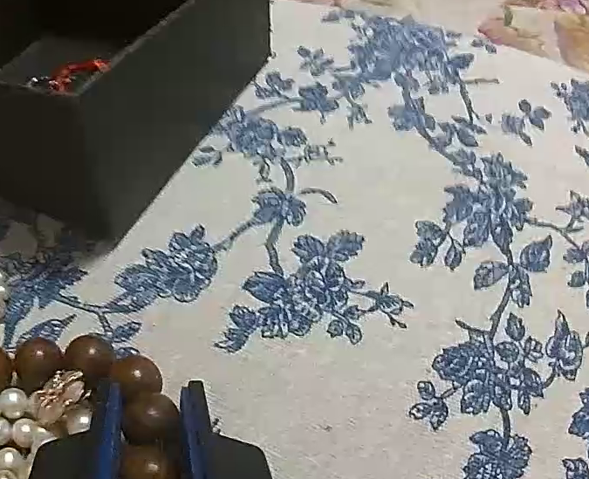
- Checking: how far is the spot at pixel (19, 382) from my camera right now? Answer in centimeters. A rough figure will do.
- The camera is 12cm from the spot at pixel (19, 382).
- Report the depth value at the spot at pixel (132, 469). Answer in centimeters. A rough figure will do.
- The camera is 10cm from the spot at pixel (132, 469).
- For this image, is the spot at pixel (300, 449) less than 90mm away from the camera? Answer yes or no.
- No.
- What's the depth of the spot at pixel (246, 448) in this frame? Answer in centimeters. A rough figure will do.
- Approximately 9cm.
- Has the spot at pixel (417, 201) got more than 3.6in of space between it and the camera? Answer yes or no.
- Yes.
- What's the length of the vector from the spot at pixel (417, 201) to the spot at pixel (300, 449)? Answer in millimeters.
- Looks like 96mm.
